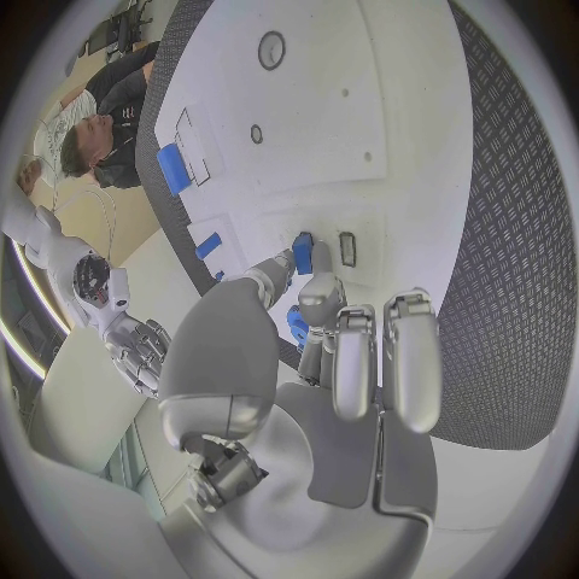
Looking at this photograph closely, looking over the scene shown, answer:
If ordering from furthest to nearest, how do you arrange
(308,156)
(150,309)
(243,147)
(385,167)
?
1. (150,309)
2. (243,147)
3. (308,156)
4. (385,167)

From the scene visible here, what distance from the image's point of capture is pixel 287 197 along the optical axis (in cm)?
12.5

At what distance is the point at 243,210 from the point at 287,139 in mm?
88

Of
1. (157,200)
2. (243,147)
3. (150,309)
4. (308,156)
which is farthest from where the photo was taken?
(150,309)

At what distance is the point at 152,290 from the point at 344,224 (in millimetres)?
1500

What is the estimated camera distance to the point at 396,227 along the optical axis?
89 millimetres

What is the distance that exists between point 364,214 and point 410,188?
0.032 meters

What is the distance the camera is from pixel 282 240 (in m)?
0.155

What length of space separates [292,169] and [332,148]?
1.32 inches

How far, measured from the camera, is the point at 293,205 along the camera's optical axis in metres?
0.126

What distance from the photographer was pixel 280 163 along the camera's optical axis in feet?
0.358

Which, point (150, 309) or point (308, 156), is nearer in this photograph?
point (308, 156)

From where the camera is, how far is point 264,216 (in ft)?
0.498

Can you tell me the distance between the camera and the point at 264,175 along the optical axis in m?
0.124

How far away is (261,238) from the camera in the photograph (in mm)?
172

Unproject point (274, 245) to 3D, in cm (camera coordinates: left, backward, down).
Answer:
(1.8, -16.6, -3.8)

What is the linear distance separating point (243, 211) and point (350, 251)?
0.118 meters

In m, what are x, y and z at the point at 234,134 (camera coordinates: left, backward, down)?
(0.051, -0.115, -0.111)

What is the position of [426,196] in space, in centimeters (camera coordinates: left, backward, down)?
(-7.5, -6.8, -4.3)

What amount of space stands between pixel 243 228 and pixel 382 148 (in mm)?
156

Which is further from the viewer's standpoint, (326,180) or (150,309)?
(150,309)

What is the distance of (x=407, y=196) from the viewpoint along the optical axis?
0.245 ft

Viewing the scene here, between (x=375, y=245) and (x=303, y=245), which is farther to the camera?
(x=303, y=245)
